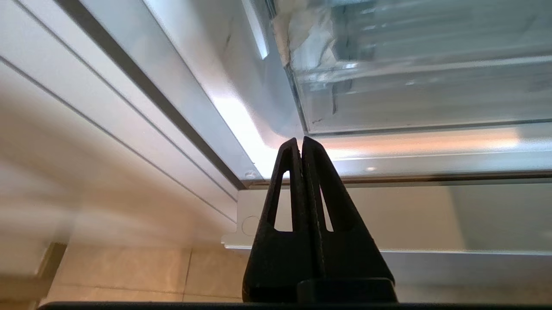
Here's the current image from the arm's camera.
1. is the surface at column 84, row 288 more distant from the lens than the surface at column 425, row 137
yes
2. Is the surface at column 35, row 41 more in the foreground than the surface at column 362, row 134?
yes
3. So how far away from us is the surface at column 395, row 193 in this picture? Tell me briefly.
Maybe 25.1 cm.
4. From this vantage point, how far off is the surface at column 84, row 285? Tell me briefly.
109.0 cm, roughly.
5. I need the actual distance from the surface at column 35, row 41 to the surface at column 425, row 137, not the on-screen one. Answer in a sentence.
I get 27.4 cm.
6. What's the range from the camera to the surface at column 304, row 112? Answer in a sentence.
Its depth is about 21.8 cm.
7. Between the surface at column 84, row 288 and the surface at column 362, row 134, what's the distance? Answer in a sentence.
That's roughly 131.3 cm.
